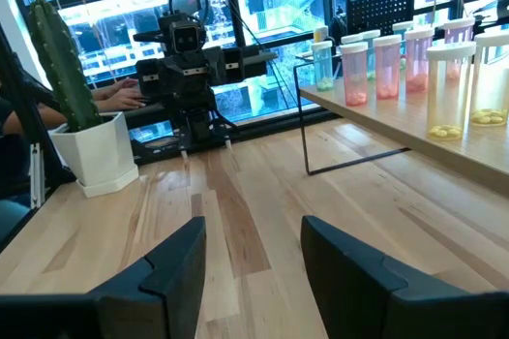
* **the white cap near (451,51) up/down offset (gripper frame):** 60 millimeters up
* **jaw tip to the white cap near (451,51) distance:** 175 millimeters
